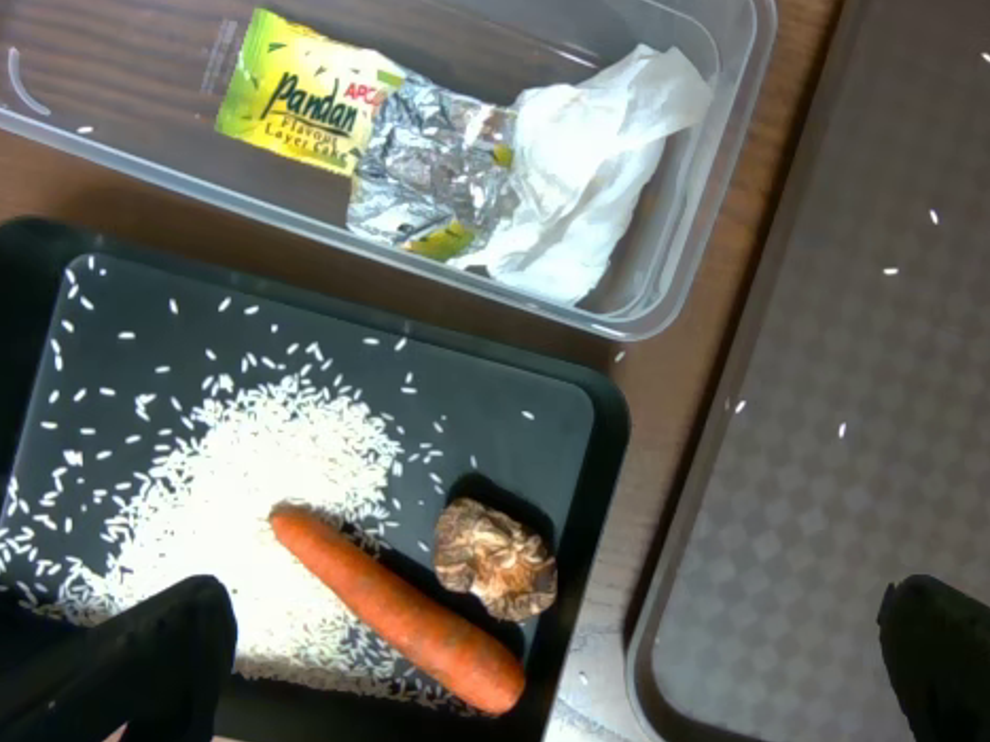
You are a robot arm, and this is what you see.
To center the carrot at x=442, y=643 on the gripper's axis, what sideways and vertical motion is required?
left: 5.3 cm, down: 16.8 cm
Identify whether the brown food scrap is left or right of the gripper in the image.
left
What distance along the pointing axis separates the jaws from the white tissue?
22.7 cm
Is the white tissue left or right of the gripper, and by how much?
right: 1.2 cm
Where is the white tissue vertically relative to where my hand is pointing, in the wrist camera image?
up: 3.8 cm
How far forward is the brown food scrap, measured from the fingertips along where the gripper points?
16.5 cm
